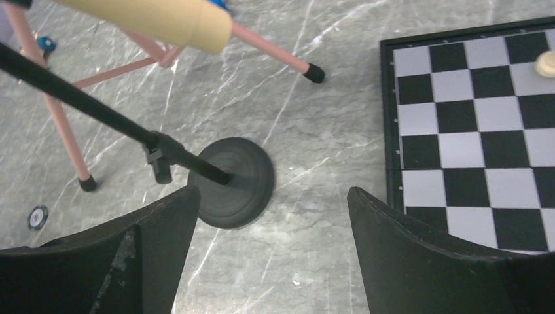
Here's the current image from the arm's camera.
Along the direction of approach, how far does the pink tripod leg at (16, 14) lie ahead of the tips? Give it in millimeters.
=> 189 millimeters.
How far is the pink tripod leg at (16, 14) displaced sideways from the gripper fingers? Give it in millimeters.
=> 245 millimeters to the left.
